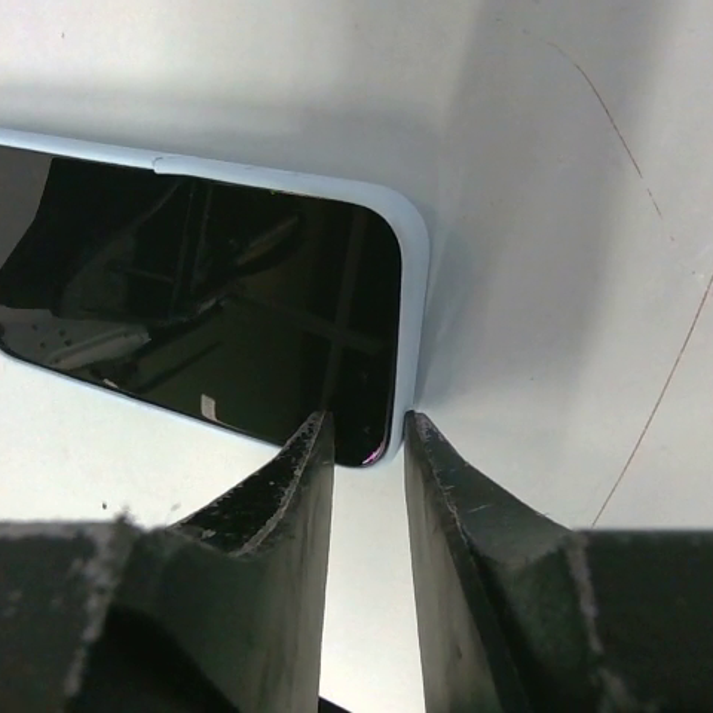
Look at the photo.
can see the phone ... Yes
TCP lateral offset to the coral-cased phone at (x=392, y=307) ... Not in frame
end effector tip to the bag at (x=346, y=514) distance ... Not in the image
